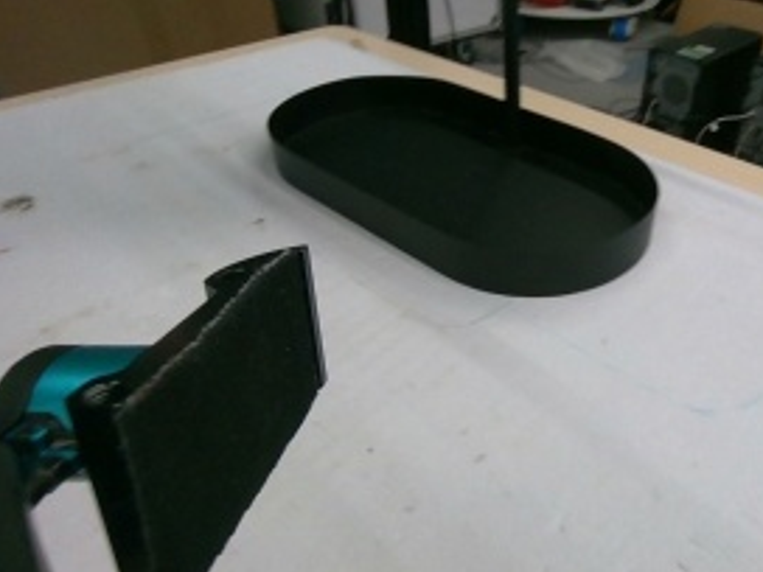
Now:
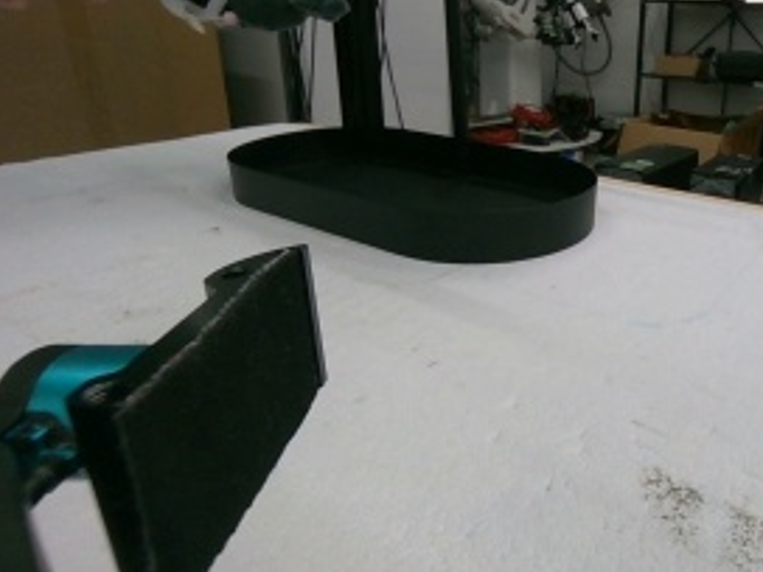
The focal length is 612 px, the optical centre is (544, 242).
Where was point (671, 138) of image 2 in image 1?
[736, 18]
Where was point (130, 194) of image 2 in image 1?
[172, 158]
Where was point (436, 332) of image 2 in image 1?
[484, 406]
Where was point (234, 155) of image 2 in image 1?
[274, 119]
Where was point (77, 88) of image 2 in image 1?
out of view
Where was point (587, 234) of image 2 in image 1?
[643, 253]
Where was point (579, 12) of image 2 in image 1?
out of view
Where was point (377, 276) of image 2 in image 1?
[424, 310]
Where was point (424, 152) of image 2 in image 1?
[473, 108]
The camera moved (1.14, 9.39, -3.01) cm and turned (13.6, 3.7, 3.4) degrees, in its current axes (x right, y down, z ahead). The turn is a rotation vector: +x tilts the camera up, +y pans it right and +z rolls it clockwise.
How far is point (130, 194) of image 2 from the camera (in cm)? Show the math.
In image 1: (172, 158)
Lens distortion: small
Without the rotation = (172, 158) rotated by (-13.6, -3.7, -3.4) degrees = (115, 328)
Disparity in y = 328 - 194 = 134 px
Pixels from centre = 328 - 242 = 86 px
Depth = (focal length * move down - pixels from centre * move ahead) / disparity = (612 * 9.39 - 86 * (-3.01)) / 134 = (5746.68 - (-258.86)) / 134 = 6005.54 / 134 = 44.8 cm
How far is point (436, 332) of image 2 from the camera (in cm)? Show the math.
In image 1: (484, 406)
Lens distortion: small
Without the rotation = (484, 406) rotated by (-13.6, -3.7, -3.4) degrees = (451, 583)
Disparity in y = 583 - 332 = 251 px
Pixels from centre = 583 - 242 = 341 px
Depth = (focal length * move down - pixels from centre * move ahead) / disparity = (612 * 9.39 - 341 * (-3.01)) / 251 = (5746.68 - (-1026.41)) / 251 = 6773.09 / 251 = 27.0 cm
